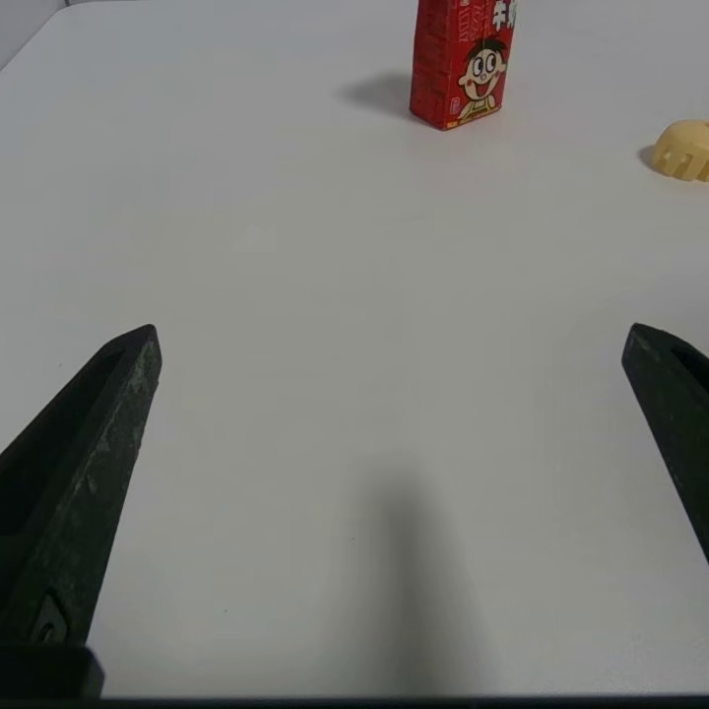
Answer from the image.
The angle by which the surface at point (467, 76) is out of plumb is 1°.
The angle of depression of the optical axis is 47°.
